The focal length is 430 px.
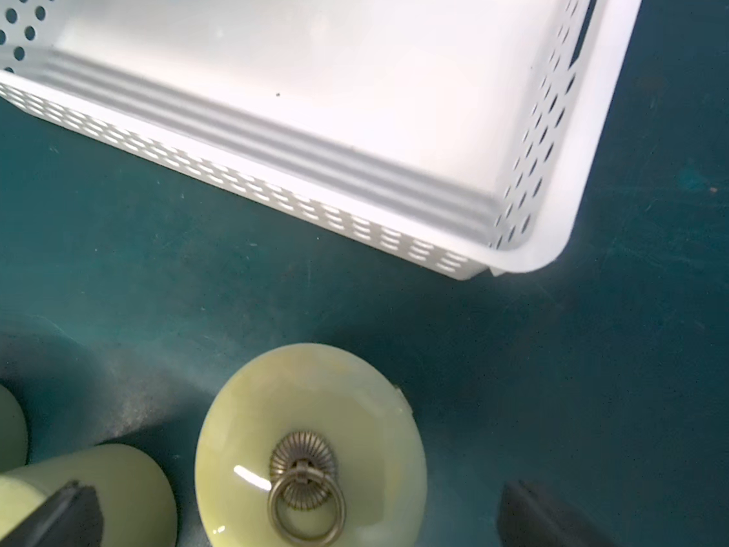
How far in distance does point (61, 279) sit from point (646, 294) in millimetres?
335

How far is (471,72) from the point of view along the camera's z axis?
10.98 inches

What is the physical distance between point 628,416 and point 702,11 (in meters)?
0.223

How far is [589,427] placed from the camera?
24.1 cm

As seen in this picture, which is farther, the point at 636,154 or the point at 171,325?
the point at 636,154

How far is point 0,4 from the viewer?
228 mm

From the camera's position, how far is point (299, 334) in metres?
0.245

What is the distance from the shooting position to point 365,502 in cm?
14.7

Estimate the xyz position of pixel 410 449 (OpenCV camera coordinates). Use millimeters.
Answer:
(15, 56, 155)

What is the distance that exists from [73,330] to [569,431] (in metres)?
0.282

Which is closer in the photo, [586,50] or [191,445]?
[586,50]

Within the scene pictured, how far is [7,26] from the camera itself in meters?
0.236

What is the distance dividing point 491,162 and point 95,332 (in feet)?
0.833

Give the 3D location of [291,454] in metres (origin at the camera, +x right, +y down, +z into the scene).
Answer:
(-0.025, 0.056, 0.141)

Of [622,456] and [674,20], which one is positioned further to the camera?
[674,20]

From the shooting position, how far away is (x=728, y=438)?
0.795ft

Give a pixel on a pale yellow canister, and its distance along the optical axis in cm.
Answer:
[307, 478], 13.8 cm

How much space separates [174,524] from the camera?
0.217 m
